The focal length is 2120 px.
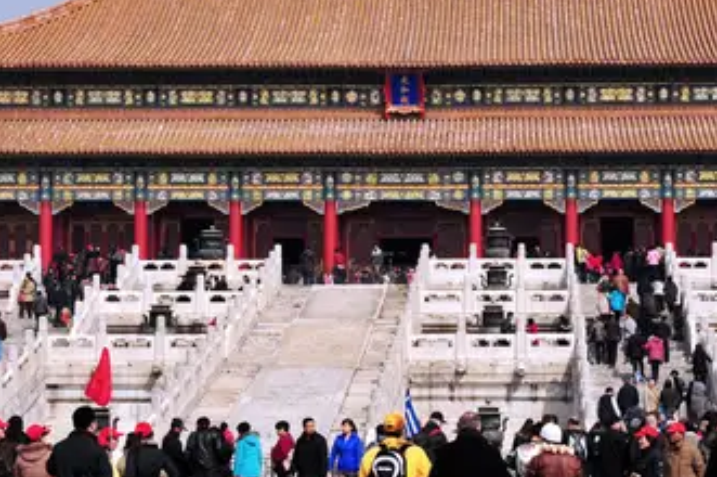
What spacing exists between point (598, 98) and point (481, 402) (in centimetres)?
2681

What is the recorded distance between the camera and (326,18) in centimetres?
6365

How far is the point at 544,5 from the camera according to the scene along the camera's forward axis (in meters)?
63.6

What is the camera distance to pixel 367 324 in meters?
38.8

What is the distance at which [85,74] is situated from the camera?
200 feet

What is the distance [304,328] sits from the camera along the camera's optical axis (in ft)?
126

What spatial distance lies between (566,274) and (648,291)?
91.1 inches

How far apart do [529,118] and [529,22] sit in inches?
164

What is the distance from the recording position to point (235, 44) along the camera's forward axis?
203 feet

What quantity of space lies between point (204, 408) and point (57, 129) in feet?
92.4

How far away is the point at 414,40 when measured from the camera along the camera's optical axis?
61.9 m

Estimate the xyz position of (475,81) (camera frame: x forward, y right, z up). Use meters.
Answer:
(60.45, 3.34, 4.48)

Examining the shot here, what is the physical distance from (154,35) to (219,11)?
2.57 m

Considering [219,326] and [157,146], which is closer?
[219,326]

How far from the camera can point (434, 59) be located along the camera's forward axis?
198ft

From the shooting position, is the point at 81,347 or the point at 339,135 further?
the point at 339,135

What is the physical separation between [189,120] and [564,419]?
28.7 m

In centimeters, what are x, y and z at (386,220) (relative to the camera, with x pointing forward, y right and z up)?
(6004, 80, 52)

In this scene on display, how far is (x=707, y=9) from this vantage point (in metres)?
62.7

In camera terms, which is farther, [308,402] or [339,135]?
[339,135]

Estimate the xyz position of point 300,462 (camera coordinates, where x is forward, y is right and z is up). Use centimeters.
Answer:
(2364, -65, -250)
